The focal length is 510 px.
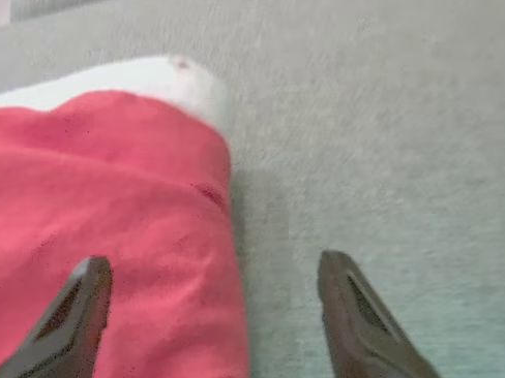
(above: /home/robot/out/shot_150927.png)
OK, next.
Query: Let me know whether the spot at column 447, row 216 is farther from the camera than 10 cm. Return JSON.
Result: {"answer": true}
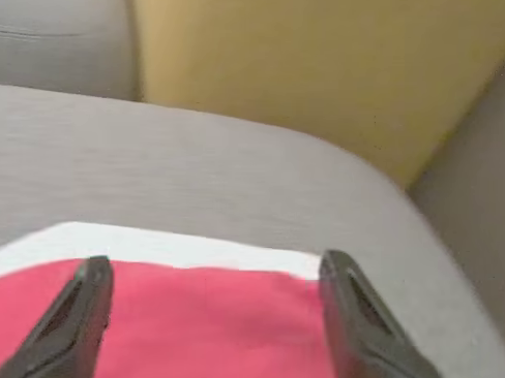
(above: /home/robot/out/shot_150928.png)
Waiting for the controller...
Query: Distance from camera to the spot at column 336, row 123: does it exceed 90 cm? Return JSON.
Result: {"answer": false}
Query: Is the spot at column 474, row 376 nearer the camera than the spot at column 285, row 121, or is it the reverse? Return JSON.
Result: {"answer": "spot at column 474, row 376"}
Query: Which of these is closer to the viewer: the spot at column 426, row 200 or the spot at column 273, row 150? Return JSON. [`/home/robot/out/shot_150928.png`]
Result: {"answer": "spot at column 273, row 150"}
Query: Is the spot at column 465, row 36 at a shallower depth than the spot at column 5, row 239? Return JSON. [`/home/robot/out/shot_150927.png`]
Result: {"answer": false}
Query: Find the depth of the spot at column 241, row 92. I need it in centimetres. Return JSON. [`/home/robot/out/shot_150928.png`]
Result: {"answer_cm": 44.4}
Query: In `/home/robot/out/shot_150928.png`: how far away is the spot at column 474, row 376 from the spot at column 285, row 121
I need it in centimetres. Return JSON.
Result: {"answer_cm": 27.5}
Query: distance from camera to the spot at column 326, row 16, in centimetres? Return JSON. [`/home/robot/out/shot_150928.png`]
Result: {"answer_cm": 41.1}
